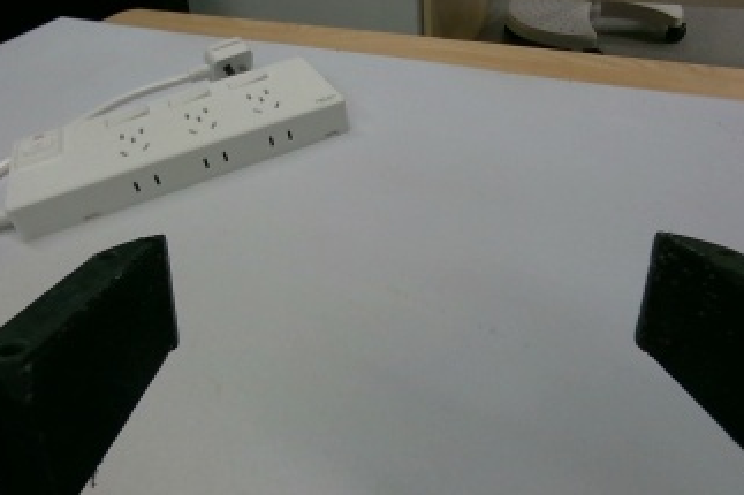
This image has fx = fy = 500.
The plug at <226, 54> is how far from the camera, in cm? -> The plug at <226, 54> lies at roughly 39.3 centimeters from the camera.
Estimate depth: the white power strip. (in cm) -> In camera coordinates, the white power strip has a depth of 30.7 centimeters.
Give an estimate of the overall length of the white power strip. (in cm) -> The longest measurement of the white power strip is around 20.8 centimeters.
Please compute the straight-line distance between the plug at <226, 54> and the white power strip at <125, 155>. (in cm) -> The straight-line distance between the plug at <226, 54> and the white power strip at <125, 155> is 13.1 centimeters.
